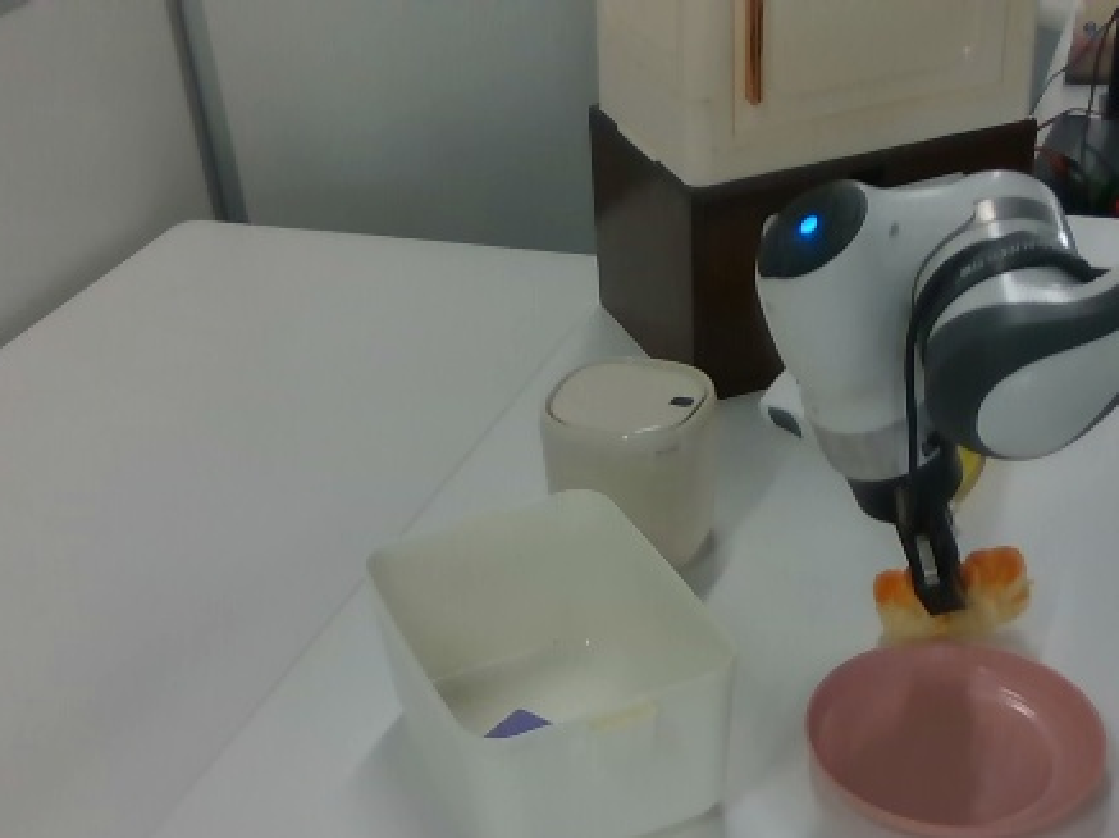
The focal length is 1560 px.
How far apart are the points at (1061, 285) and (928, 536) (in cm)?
24.6
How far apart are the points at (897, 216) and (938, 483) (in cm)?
20.2
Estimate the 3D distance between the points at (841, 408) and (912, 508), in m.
0.11
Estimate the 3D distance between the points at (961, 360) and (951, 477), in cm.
19.7
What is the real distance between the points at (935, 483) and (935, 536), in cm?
4.6
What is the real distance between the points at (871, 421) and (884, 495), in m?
0.08
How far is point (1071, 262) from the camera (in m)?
0.86
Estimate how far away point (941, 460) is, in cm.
100.2
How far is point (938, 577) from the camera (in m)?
1.04
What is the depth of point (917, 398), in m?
0.95
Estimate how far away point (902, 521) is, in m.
1.03
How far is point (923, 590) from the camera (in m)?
1.05
